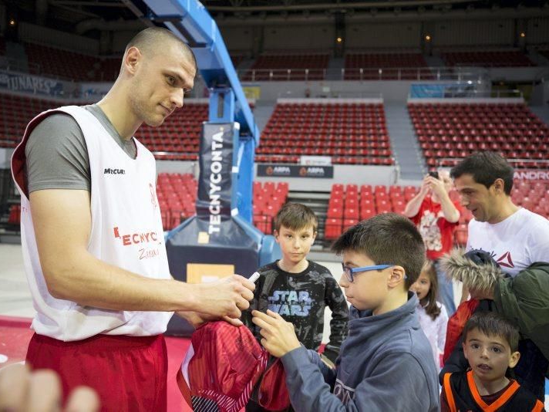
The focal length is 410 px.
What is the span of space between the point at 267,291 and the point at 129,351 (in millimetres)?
1280

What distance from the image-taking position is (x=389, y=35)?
23163 mm

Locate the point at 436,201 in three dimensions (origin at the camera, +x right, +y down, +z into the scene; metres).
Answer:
(1.60, -0.04, 4.06)

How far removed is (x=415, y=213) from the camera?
157 inches

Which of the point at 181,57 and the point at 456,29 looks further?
the point at 456,29

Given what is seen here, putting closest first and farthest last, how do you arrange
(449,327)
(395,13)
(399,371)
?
(399,371)
(449,327)
(395,13)

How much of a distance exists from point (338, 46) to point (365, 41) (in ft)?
5.18

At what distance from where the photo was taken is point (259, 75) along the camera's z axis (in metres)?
21.0

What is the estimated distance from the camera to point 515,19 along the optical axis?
21.6 meters

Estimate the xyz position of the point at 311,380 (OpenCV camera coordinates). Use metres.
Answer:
(0.11, 0.52, 1.22)

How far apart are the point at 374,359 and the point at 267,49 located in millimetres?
24816

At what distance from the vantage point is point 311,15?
22540 mm

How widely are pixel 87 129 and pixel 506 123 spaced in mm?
16757

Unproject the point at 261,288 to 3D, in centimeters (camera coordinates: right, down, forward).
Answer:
(-8, 49, 247)

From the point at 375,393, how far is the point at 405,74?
20.1 m

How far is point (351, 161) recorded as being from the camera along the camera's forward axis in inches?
508

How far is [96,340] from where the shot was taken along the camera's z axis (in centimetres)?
117

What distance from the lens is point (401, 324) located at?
1303 mm

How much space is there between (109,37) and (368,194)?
2074 cm

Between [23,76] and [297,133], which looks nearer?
[297,133]

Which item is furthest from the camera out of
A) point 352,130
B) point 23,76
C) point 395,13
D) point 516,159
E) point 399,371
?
point 395,13

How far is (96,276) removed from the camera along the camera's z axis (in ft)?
3.28

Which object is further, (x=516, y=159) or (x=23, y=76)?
(x=23, y=76)
